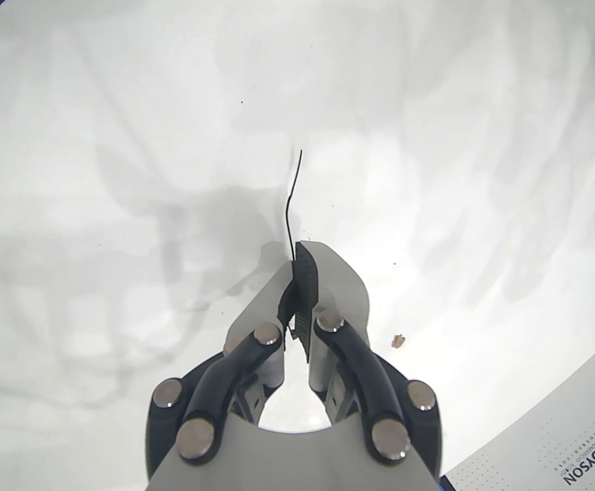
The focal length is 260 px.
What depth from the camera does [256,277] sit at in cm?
13.5

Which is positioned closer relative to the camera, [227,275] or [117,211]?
[117,211]

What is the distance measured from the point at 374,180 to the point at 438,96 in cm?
5.1

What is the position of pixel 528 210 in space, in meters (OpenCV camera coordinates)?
(0.164, -0.025, 0.180)

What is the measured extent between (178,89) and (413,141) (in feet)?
0.352

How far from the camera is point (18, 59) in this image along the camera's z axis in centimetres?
7.5

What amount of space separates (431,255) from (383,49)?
12.0 centimetres

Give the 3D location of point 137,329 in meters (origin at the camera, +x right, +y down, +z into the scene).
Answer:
(-0.079, 0.042, 0.127)

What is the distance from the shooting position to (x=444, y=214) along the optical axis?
0.156m

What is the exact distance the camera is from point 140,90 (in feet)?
0.293

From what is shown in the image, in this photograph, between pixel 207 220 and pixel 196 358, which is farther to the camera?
pixel 196 358

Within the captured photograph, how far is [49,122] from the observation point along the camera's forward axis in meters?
0.085

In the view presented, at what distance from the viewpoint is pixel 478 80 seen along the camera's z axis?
126mm

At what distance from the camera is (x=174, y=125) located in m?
0.097

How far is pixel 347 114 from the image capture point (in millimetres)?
114

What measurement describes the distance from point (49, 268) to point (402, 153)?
0.165 meters

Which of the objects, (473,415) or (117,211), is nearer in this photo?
(117,211)
